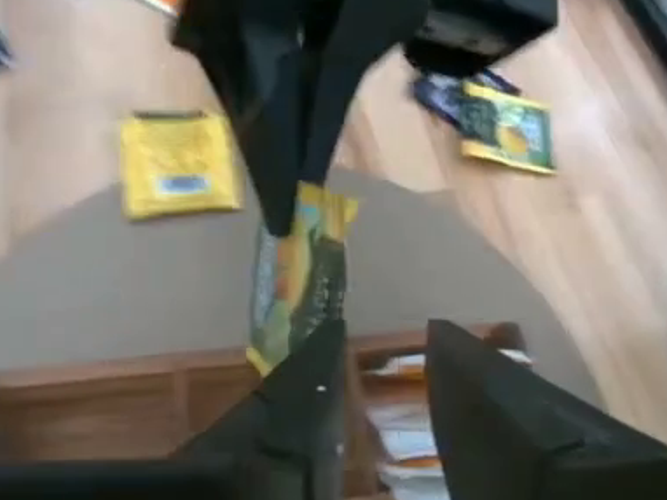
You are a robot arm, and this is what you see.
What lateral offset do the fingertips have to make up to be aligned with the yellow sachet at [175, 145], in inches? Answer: 4.4 inches to the left
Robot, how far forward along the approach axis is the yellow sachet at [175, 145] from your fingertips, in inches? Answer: 9.9 inches
